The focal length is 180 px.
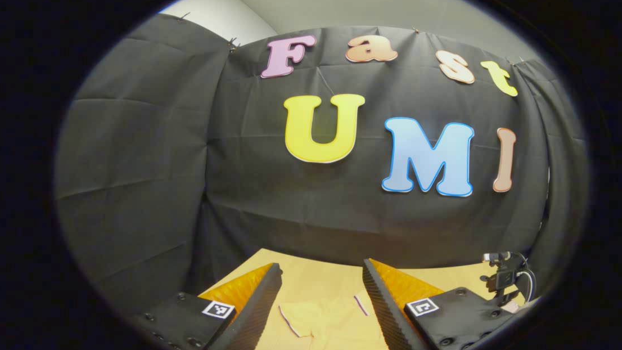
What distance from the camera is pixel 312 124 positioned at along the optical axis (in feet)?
2.51

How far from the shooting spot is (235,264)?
89.4 centimetres

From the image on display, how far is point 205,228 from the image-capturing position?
0.92m

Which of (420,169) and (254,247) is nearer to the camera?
(420,169)

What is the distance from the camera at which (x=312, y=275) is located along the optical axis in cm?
60.9

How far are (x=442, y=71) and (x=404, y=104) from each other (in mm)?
336

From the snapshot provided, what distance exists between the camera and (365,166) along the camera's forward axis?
2.241ft

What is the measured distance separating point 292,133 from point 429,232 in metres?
0.75

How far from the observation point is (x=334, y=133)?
0.73m

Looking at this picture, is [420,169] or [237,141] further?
[237,141]

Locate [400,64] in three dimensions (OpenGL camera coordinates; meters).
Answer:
(0.417, 0.615, -0.633)

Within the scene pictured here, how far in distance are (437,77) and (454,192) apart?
59.6 cm

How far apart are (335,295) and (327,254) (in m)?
0.23

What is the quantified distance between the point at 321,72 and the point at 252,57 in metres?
0.58

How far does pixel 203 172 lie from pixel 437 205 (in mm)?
1191

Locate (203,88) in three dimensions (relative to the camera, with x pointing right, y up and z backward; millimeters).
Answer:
(-669, 607, -844)

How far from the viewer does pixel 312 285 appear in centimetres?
54.1

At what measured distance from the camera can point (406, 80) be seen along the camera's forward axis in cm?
62.6

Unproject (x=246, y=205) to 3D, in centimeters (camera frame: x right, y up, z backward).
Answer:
(-33.2, -17.3, -86.1)

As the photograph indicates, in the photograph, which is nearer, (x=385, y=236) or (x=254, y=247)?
(x=385, y=236)

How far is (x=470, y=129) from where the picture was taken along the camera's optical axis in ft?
1.66
